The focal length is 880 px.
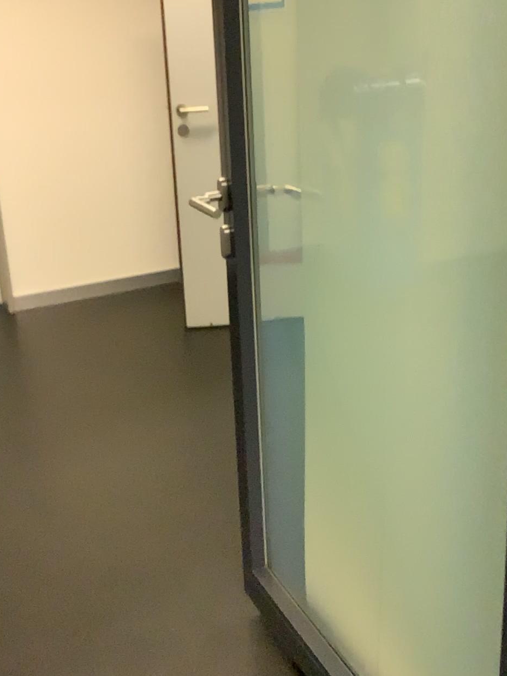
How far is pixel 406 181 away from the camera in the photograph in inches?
55.3

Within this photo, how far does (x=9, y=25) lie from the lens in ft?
12.9

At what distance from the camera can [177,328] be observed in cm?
405

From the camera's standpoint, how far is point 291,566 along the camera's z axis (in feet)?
6.45

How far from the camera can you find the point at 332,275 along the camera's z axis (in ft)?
5.41

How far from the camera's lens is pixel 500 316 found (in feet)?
4.16

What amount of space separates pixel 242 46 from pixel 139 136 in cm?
286

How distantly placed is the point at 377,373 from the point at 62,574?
3.90 feet

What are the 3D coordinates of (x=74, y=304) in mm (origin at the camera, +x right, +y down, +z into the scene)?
(-908, -171, 4418)

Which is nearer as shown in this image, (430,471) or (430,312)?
(430,312)

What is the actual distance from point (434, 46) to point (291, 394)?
80cm

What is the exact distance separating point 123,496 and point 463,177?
1.76m

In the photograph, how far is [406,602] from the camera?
168 centimetres

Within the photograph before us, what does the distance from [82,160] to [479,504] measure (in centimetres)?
334

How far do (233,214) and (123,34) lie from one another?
9.14 feet

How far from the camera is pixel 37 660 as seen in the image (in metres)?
2.07

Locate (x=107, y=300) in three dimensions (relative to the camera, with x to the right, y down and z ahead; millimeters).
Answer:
(-748, -193, 4458)

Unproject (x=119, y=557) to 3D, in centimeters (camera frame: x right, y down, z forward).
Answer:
(-36, 59, 242)

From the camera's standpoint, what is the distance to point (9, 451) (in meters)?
3.01
